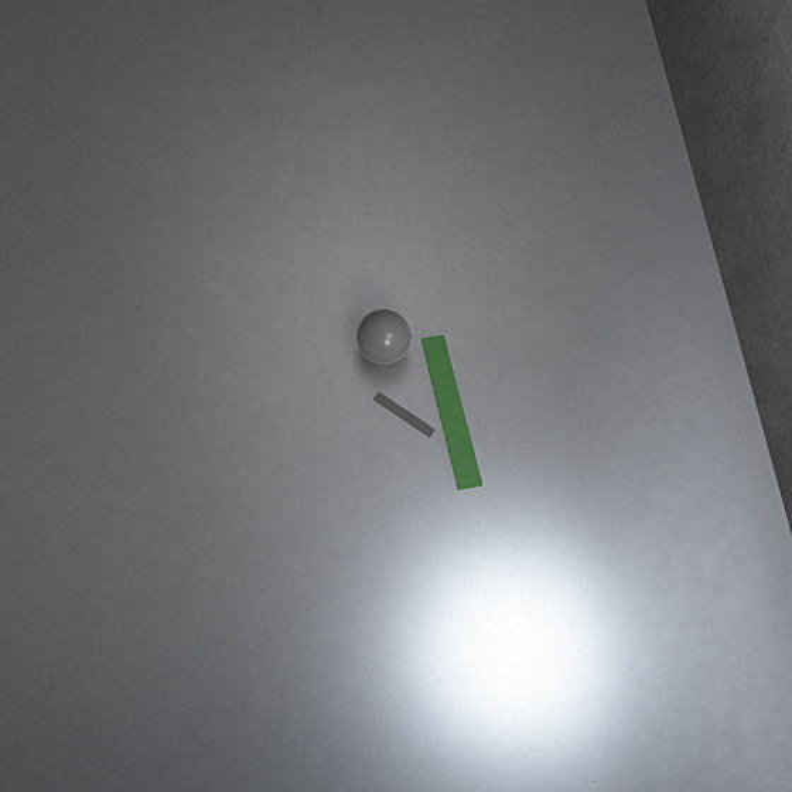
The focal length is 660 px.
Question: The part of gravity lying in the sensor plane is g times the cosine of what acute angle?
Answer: 67 deg

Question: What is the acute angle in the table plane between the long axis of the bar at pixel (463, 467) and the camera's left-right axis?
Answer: 78 deg

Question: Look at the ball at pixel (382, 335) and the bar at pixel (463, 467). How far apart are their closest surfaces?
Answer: 2.1 centimeters

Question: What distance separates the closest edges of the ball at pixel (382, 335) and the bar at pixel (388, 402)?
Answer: 2.9 centimeters

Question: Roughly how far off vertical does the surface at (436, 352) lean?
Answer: 90 deg

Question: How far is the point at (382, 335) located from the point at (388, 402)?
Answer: 7.2 centimeters

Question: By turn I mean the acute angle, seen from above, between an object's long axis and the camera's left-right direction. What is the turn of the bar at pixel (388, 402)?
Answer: 35 deg

